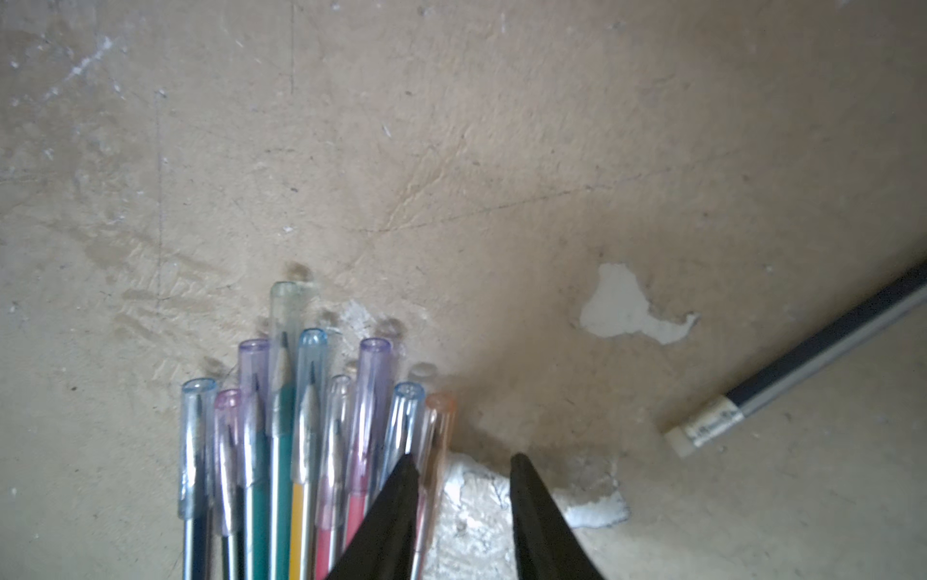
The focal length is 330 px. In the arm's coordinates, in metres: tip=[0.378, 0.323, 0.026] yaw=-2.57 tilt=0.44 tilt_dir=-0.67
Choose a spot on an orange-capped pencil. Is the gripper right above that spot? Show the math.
Orange-capped pencil: pixel (438, 417)
Where the gripper would land: (469, 452)
Gap right in the image ~ -0.010 m
Gap up in the image ~ 0.011 m
Image right, in the arm's axes = (cos(yaw), sin(yaw)) = (cos(-2.57), sin(-2.57)) = (-0.841, -0.541)
Image up, in the arm's axes = (-sin(yaw), cos(yaw)) = (0.541, -0.841)
Move = gap right * image right + gap up * image up = -0.010 * (-0.841, -0.541) + 0.011 * (0.541, -0.841) = (0.014, -0.004) m
Target = tip + move = (0.378, 0.323) + (0.014, -0.004) = (0.392, 0.319) m
Length of the move = sqrt(0.014**2 + (-0.004)**2) = 0.015 m
Lined up (within 0.02 m)? 0.015 < 0.02, so yes
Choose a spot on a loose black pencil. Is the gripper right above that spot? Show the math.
Loose black pencil: pixel (822, 346)
Where the gripper would land: (469, 452)
Gap right in the image ~ 0.095 m
Gap up in the image ~ 0.038 m
Image right, in the arm's axes = (cos(yaw), sin(yaw)) = (cos(-2.57), sin(-2.57)) = (-0.841, -0.541)
Image up, in the arm's axes = (-sin(yaw), cos(yaw)) = (0.541, -0.841)
Move = gap right * image right + gap up * image up = 0.095 * (-0.841, -0.541) + 0.038 * (0.541, -0.841) = (-0.059, -0.083) m
Target = tip + move = (0.378, 0.323) + (-0.059, -0.083) = (0.319, 0.240) m
Length of the move = sqrt((-0.059)**2 + (-0.083)**2) = 0.102 m
Lined up (within 0.02 m)? 0.102 >= 0.02, so no
